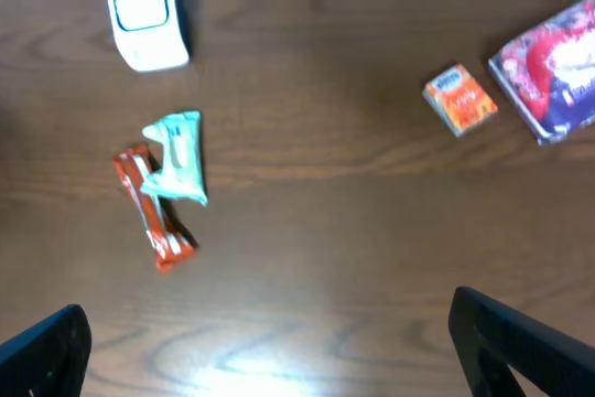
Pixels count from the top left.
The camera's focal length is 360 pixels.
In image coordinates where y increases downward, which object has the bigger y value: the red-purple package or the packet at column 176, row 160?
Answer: the packet
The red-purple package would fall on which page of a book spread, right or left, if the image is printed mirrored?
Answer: left
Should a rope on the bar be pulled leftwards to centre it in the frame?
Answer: no
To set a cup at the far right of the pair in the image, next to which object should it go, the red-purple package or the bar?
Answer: the red-purple package
